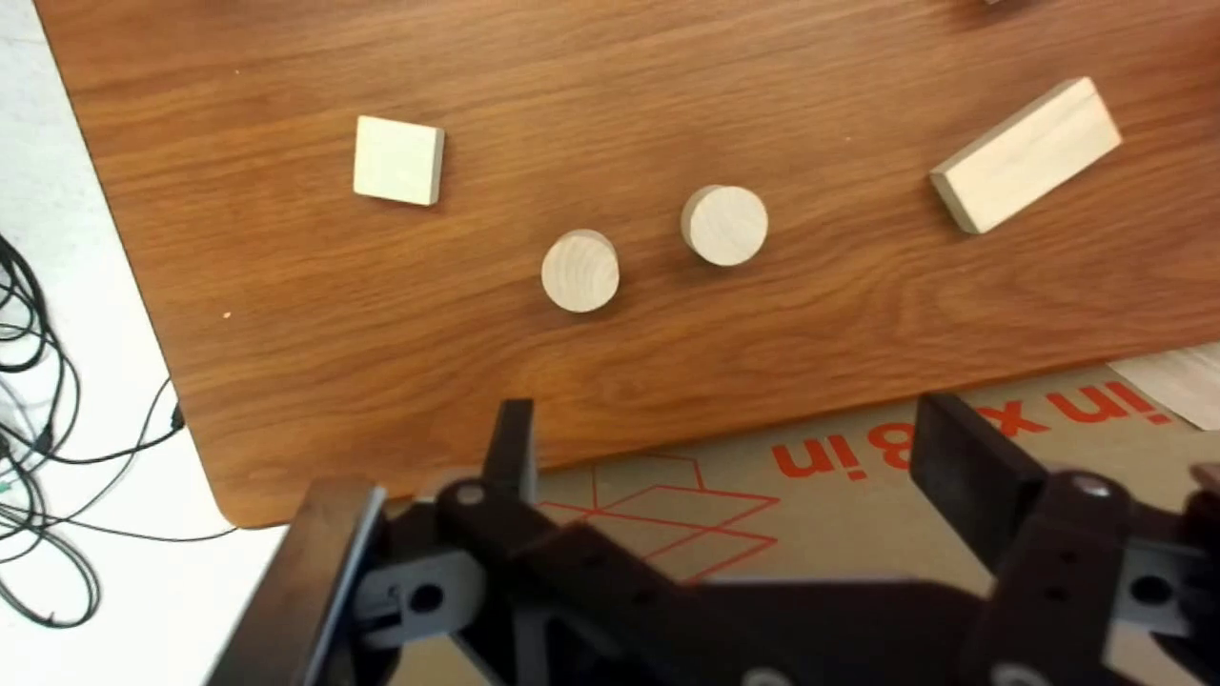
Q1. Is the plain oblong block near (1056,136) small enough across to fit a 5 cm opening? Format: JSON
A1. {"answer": true}

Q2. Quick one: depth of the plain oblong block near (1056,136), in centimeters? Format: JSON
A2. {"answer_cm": 25.8}

